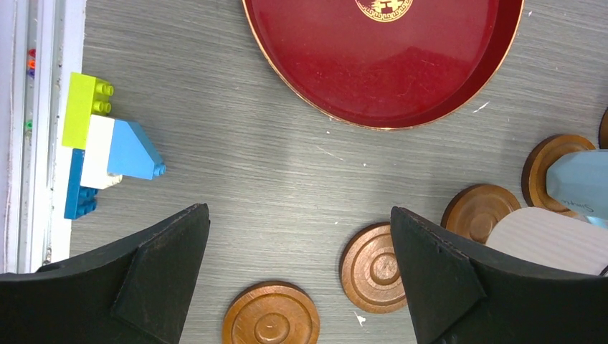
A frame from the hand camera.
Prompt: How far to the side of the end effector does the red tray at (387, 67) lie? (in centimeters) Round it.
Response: right by 9

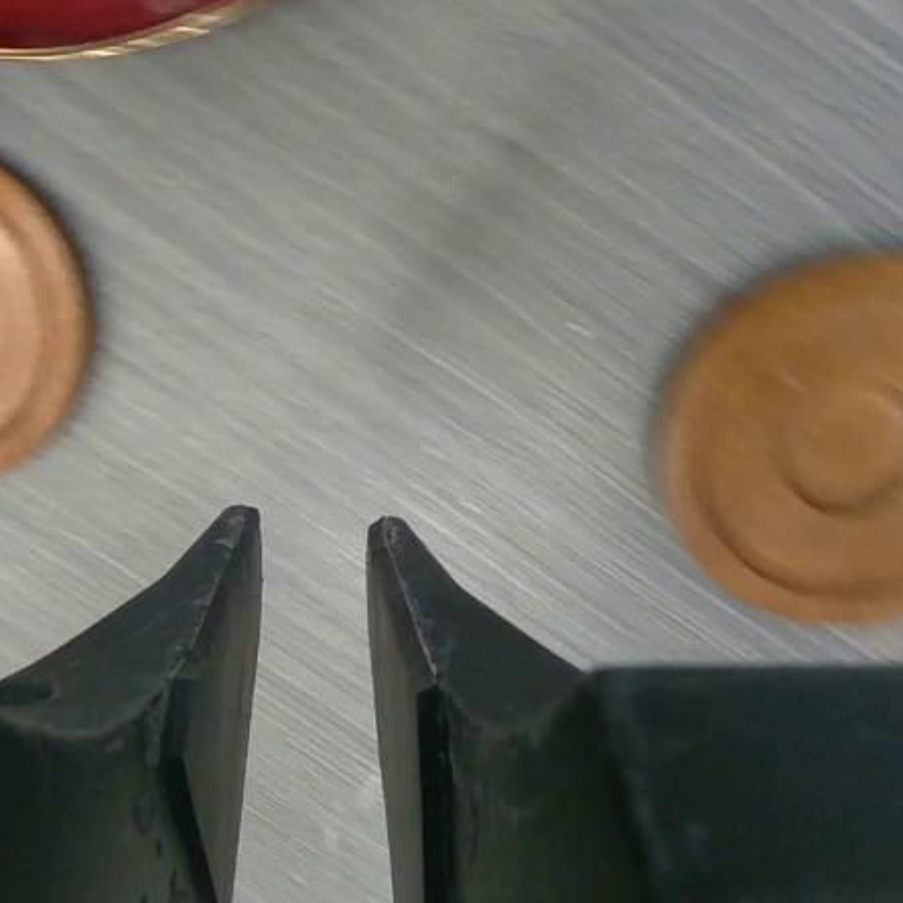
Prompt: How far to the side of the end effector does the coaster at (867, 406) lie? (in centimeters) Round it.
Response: right by 16

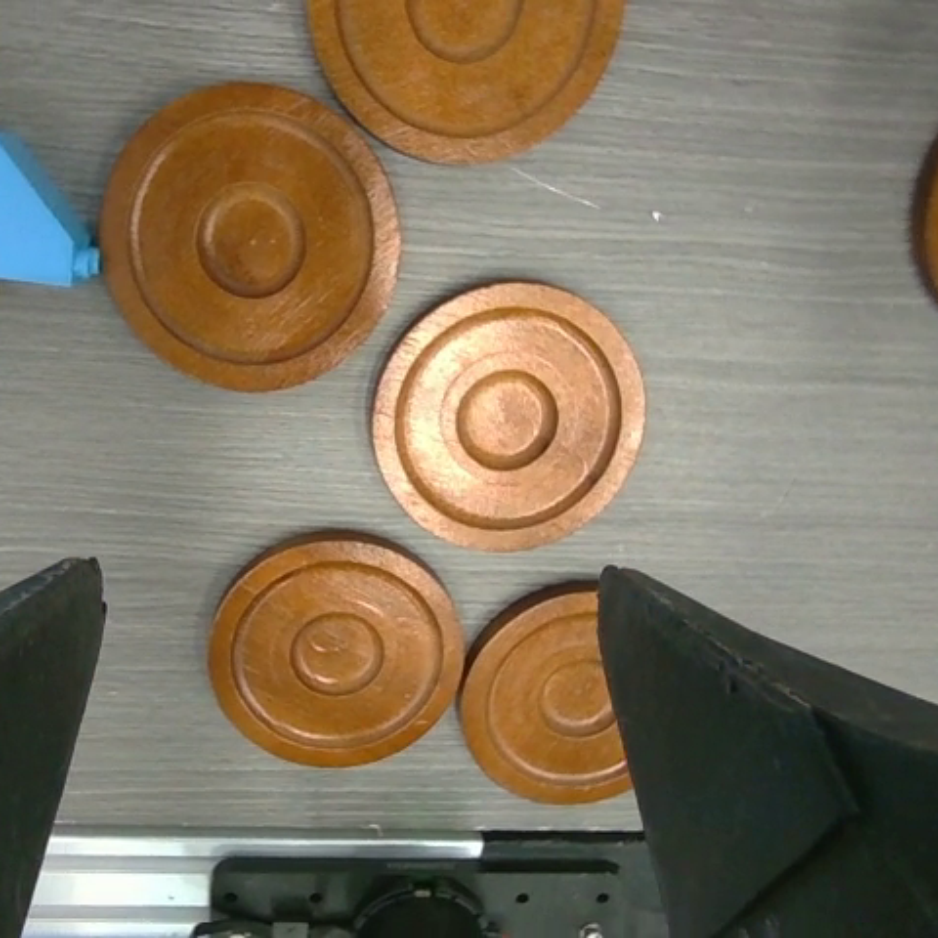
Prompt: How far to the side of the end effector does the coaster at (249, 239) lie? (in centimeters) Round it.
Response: left by 4

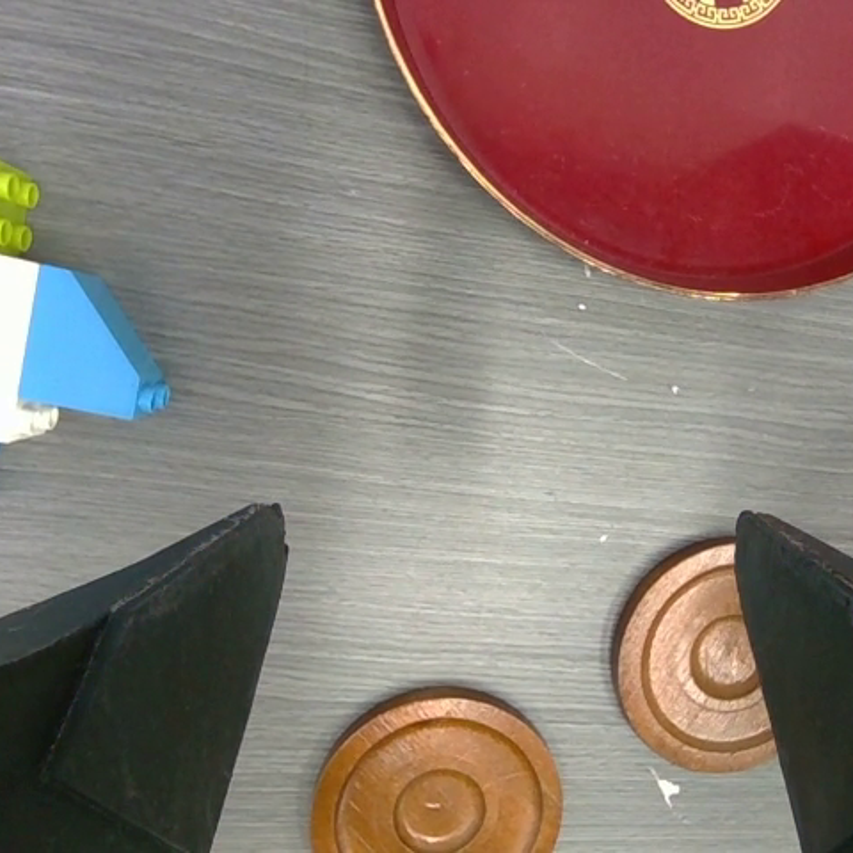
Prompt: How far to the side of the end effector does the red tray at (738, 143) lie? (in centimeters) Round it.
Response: right by 10

